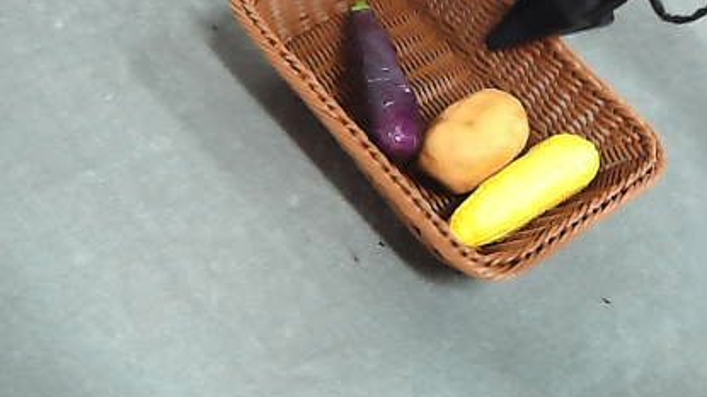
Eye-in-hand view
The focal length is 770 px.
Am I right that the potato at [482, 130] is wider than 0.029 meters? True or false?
True.
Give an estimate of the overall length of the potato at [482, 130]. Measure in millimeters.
81 millimeters.
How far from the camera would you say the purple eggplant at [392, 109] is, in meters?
0.545 meters.
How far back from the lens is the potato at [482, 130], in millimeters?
525 millimeters.
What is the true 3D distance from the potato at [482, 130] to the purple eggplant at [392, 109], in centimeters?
6.5 centimeters.
